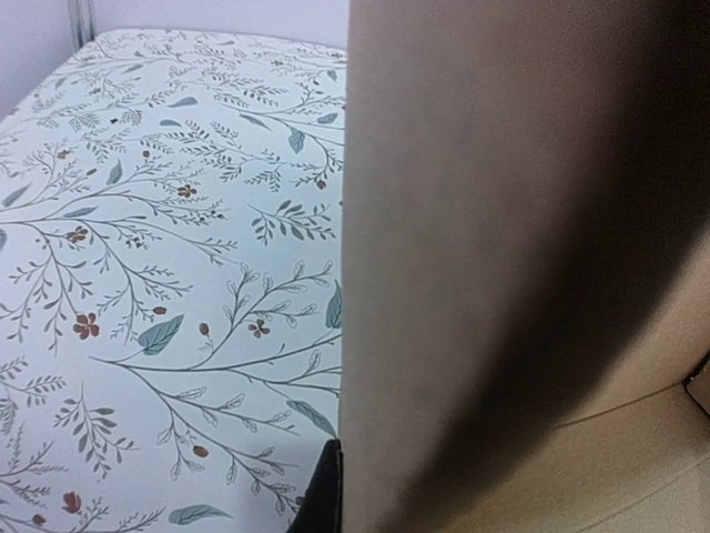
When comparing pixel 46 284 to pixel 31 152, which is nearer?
pixel 46 284

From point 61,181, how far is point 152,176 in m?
0.084

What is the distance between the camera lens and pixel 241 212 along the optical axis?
0.876 ft

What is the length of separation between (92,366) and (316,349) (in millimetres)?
135

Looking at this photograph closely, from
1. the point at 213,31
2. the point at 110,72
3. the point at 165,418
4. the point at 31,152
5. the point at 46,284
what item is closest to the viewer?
the point at 165,418

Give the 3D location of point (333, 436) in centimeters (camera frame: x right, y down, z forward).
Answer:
(-1.0, 9.5, 19.0)

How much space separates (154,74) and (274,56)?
6.14 inches

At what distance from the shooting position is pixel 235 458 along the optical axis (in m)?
0.171

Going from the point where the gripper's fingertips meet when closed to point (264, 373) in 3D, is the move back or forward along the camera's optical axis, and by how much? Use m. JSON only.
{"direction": "forward", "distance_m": 0.110}

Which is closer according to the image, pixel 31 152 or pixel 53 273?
pixel 53 273

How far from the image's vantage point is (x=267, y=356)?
0.209 metres

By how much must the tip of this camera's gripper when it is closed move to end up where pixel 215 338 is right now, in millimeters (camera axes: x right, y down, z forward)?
(-79, -8, 115)

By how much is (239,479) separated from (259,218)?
0.577 ft

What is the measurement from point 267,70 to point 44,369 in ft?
1.265

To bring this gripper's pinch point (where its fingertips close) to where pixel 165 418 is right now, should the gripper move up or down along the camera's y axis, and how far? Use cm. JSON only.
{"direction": "down", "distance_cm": 3.1}

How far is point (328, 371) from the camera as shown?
212 millimetres

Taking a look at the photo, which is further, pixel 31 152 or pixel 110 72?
pixel 110 72

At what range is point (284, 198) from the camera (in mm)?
285

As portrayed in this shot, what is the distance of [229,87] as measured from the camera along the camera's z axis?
36.7 centimetres

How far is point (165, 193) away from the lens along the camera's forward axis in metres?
0.262

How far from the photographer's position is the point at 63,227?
223mm

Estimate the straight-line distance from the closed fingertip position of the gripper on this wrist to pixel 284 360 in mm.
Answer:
124

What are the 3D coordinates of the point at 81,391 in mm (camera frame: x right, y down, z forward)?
(-151, 73, 166)

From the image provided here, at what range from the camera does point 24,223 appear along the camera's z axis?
21.5 centimetres

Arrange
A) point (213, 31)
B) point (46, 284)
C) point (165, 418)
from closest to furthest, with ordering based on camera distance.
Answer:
point (165, 418) < point (46, 284) < point (213, 31)

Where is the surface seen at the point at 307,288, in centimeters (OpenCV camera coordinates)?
(-2.8, 1.8, 24.2)

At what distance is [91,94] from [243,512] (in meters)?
0.418
